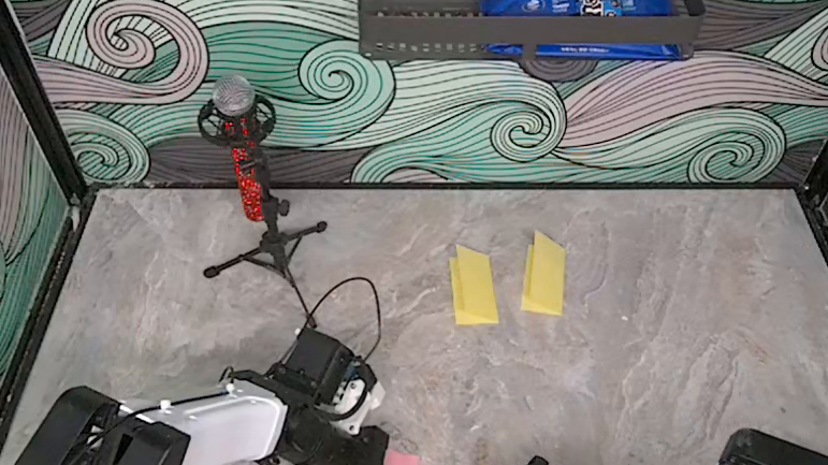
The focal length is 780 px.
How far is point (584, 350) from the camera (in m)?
1.046
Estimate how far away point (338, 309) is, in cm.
108.9
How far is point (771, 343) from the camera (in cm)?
105.7
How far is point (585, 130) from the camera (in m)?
1.207
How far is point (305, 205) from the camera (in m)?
1.211
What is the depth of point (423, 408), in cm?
98.8
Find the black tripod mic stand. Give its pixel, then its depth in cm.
(246, 119), 97.7 cm
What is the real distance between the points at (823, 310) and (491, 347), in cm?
47.1
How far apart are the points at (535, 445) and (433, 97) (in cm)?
51.7
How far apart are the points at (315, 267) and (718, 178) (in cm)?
67.4
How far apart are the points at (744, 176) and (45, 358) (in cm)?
108.7
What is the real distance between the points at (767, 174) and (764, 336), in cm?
33.0
